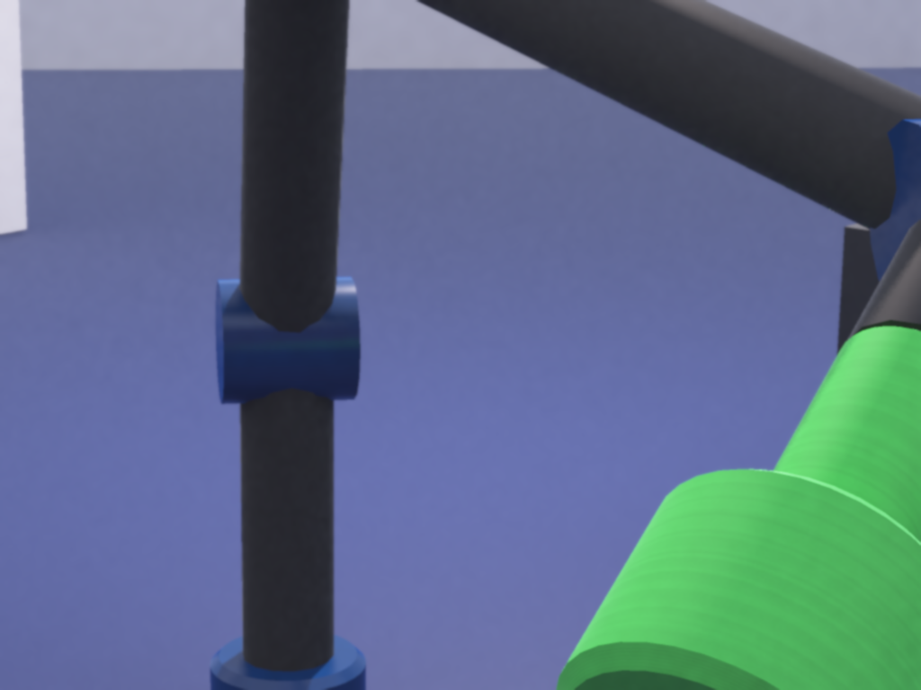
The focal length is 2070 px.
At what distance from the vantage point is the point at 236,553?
3.868ft

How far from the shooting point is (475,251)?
2071 millimetres

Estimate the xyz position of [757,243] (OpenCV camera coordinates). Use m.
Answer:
(0.306, -0.105, 2.135)

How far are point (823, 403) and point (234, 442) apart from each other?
91.2 cm

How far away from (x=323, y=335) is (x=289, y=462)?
0.194 ft

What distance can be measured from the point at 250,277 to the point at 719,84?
30.1 cm

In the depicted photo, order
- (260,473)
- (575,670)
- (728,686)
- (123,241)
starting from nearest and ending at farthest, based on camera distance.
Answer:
(728,686)
(575,670)
(260,473)
(123,241)

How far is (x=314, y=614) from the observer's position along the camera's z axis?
921mm

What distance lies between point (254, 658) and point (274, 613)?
1.00 inches

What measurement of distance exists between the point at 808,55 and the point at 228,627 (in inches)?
21.66

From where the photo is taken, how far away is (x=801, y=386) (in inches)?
61.60

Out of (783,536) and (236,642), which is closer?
(783,536)

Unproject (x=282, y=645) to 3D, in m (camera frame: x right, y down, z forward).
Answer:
(-0.079, 0.133, 0.920)

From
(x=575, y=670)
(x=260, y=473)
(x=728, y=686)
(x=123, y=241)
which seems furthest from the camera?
(x=123, y=241)

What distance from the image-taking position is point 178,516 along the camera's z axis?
1.244 metres

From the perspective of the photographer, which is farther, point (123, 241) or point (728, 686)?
point (123, 241)

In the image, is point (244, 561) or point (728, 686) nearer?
point (728, 686)

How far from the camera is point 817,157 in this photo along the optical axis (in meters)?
0.605

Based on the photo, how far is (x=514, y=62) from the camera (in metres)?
3.782

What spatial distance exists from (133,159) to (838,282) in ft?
3.447

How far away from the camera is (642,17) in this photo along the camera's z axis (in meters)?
0.654

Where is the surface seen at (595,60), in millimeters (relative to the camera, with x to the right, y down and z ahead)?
(43, -91, 666)

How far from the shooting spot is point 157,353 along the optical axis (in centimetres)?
163.8
